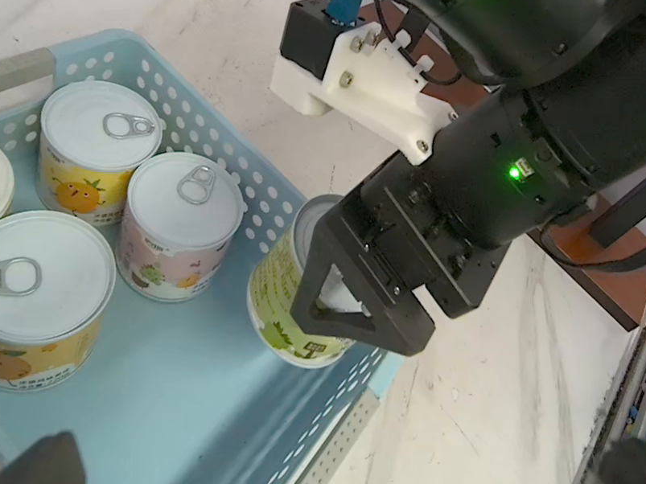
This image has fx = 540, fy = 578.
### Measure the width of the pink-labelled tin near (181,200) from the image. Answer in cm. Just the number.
6.6

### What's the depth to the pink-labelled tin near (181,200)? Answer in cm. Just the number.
35.9

